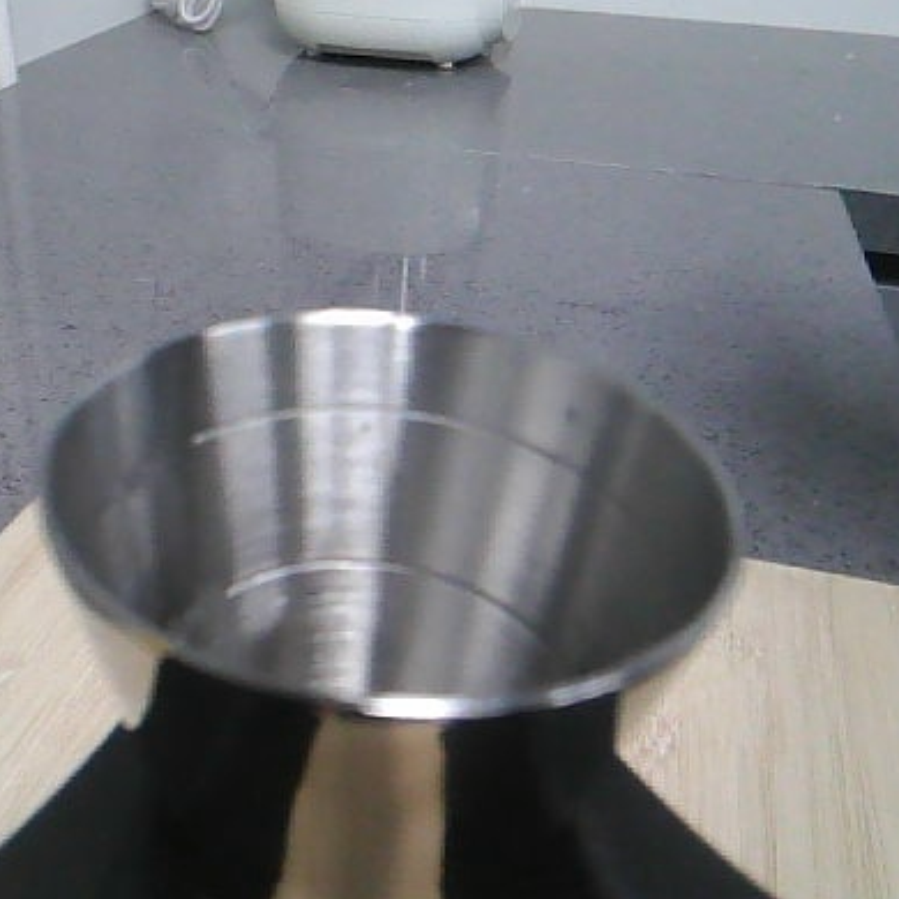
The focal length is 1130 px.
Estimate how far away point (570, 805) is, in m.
0.082
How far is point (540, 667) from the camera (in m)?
0.098
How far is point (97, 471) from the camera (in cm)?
8.0
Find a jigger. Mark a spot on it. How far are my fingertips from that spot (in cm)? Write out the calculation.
Where the fingertips would meet: pixel (349, 735), depth ≈ 11.6 cm
Jigger: pixel (369, 549), depth ≈ 10.1 cm
Forward = object depth − fingertip depth = 10.1 − 11.6 = -1.5 cm
Right of the fingertips ≈ 0.2 cm
Down from the fingertips ≈ -2.1 cm
Distance = √(forward² + right² + down²) = √((-1.5)² + 0.2² + (-2.1)²) = 2.6 cm
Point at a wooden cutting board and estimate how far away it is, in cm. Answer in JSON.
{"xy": [830, 736], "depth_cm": 28.0}
